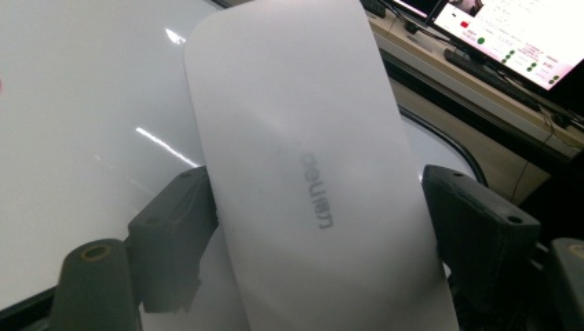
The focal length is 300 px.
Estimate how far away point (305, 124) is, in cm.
8.1
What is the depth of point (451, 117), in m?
1.26
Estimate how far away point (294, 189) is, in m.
0.08
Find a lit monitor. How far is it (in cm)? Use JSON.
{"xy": [508, 42], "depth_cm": 125.3}
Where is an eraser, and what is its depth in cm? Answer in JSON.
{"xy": [296, 138], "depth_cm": 8.0}
